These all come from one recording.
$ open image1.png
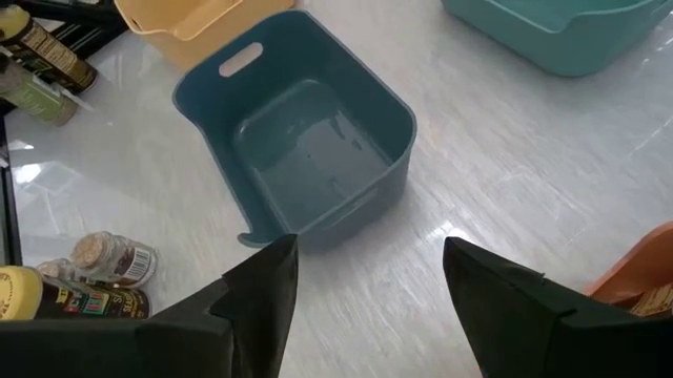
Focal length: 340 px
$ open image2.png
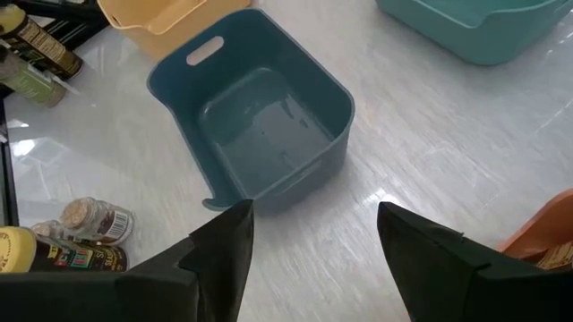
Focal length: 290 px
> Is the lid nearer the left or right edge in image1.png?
Left.
